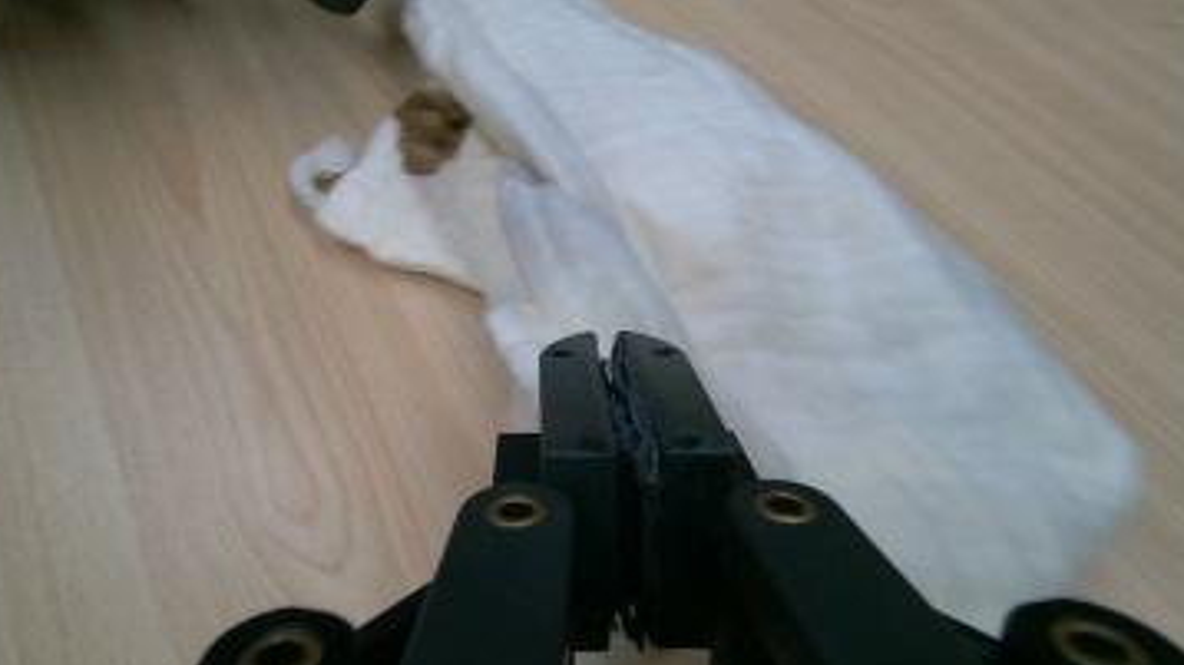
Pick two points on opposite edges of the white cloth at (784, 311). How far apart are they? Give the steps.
Actual size ≈ 18.1 cm
Opposite edges: (466, 140), (1133, 499)
Apparent size = sqrt((1133 - 466)^2 + (499 - 140)^2) = 757 px
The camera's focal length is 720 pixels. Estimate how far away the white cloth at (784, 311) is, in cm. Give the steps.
Depth = focal length * actual size / apparent size = 720 * 18.1 / 757 = 17.2 cm
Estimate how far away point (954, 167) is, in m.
0.206
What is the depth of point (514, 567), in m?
0.062
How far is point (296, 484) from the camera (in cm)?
16.3
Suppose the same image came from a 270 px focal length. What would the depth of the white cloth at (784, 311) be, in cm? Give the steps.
Depth = focal length * actual size / apparent size = 270 * 18.1 / 757 = 6.5 cm
